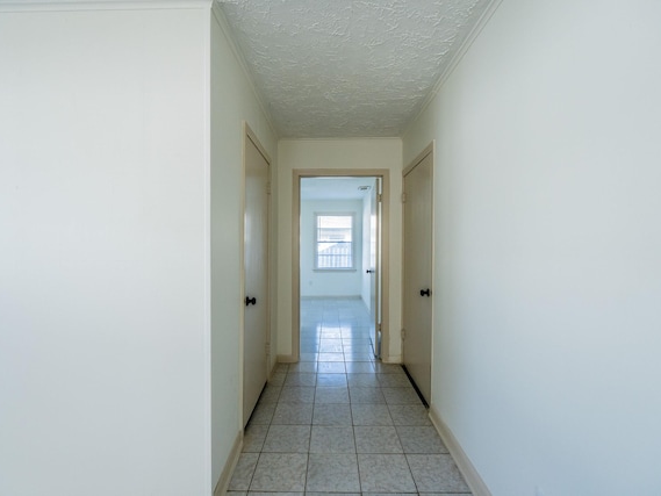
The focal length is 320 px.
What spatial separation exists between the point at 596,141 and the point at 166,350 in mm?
1766

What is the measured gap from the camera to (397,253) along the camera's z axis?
3.44m

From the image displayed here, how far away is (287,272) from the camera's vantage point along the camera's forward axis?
11.3 feet

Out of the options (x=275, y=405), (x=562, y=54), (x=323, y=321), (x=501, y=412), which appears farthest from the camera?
(x=323, y=321)

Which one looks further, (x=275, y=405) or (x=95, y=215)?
(x=275, y=405)

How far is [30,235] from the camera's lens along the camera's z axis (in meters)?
1.47

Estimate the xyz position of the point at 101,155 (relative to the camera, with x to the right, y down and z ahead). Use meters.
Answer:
(-1.04, -0.42, 1.47)

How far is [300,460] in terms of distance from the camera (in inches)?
73.9

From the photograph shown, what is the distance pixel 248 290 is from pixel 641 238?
1.94 meters

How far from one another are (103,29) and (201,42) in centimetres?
45

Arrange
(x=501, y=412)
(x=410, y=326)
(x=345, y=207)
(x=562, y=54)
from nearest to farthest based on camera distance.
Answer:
1. (x=562, y=54)
2. (x=501, y=412)
3. (x=410, y=326)
4. (x=345, y=207)

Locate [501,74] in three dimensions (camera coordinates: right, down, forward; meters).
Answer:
(0.74, -0.75, 1.42)

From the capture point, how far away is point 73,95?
1.47 m

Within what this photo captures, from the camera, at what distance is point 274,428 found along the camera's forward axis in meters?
2.20

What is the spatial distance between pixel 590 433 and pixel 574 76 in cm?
104

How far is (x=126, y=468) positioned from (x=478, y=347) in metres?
1.75

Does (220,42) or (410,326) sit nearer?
(220,42)

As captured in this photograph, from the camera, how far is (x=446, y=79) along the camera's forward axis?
2.07 m

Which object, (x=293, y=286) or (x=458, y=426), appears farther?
(x=293, y=286)

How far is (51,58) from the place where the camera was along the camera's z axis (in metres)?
1.47

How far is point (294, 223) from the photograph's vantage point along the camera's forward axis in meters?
3.44

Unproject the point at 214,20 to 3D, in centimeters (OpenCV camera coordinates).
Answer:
(-54, -105, 150)

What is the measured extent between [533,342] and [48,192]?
213cm
